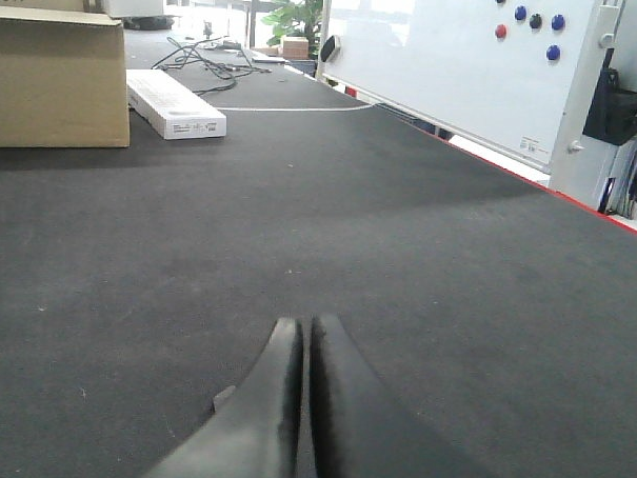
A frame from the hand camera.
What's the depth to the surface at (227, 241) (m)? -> 0.719 metres
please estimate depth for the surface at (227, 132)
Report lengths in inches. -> 48.0 inches
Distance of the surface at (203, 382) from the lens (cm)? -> 47.2 centimetres
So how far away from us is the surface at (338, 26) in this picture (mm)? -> 1869 millimetres
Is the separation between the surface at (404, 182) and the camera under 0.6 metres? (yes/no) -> no
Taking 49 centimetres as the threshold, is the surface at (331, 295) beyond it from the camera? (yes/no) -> yes
